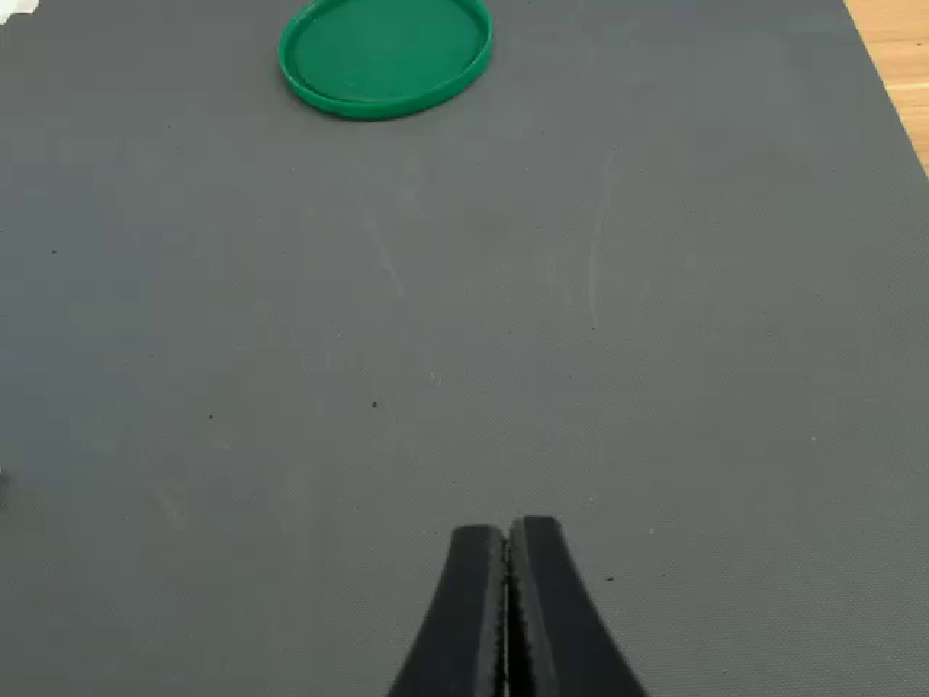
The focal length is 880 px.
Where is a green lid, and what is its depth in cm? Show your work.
Location: (386, 57)
Edges: (277, 60), (488, 60)
Size in pixels = 488 - 277 = 211 px
Real size: about 8.9 cm
Distance from the camera = focal length * real size / size in pixels = 880 * 8.9 / 211 = 37.1 cm
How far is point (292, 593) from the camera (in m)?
0.234
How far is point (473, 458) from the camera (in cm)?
25.3
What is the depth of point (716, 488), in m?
0.240
